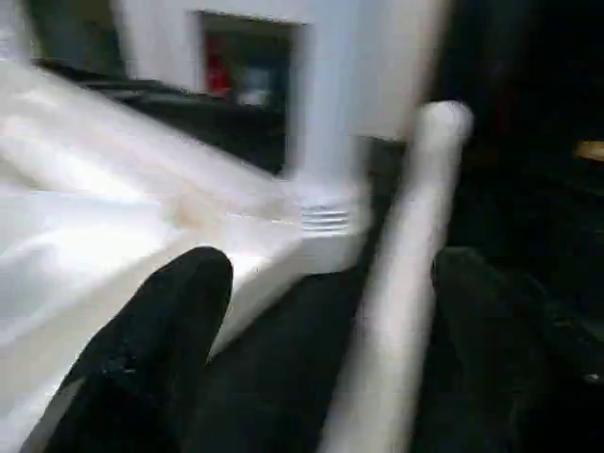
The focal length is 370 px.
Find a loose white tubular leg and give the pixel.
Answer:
[401,263]

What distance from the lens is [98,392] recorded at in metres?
0.06
